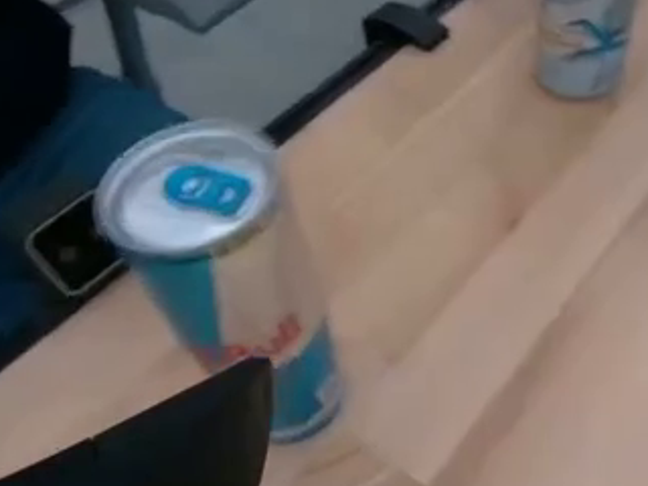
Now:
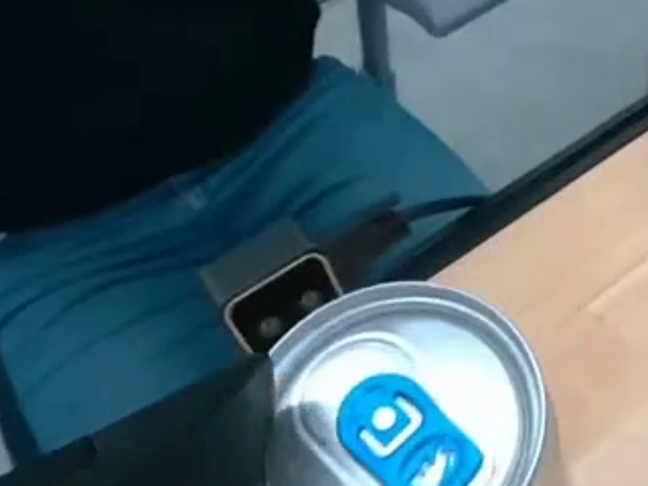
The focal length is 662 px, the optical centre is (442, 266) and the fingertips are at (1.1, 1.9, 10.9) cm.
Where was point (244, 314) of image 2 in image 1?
[45, 244]
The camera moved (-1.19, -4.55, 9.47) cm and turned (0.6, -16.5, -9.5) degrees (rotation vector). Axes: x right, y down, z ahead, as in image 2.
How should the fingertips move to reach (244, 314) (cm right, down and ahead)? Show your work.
Match in image 1: (45, 244)
Lens distortion: small
Corrected for the turn = (45, 244) rotated by (-0.6, 16.5, 9.5) degrees = (278, 210)
Parallax in y = 210 − 314 = -104 px
Pixels from centre = 210 − 266 = -56 px
Depth = (focal length × move down − pixels from centre × move ahead) ÷ parallax = (662 × (-4.55) − (-56) × 9.47) ÷ (-104) = (-3012.1 − (-530.32)) ÷ (-104) = -2481.78 ÷ (-104) = 23.9 cm
Right of the camera = (x − centre x) × depth ÷ focal length = (244 − 442) × 23.9 ÷ 662 = -7.1 cm
Down from the camera = (y − centre y) × depth ÷ focal length = (314 − 266) × 23.9 ÷ 662 = 1.7 cm
Offset = (right, down, depth) − fingertips = (-7.1, 1.7, 23.9) − (1.1, 1.9, 10.9) = (-8.2, -0.2, 13.0) cm
If I closed now, would that point be between the fingertips? no
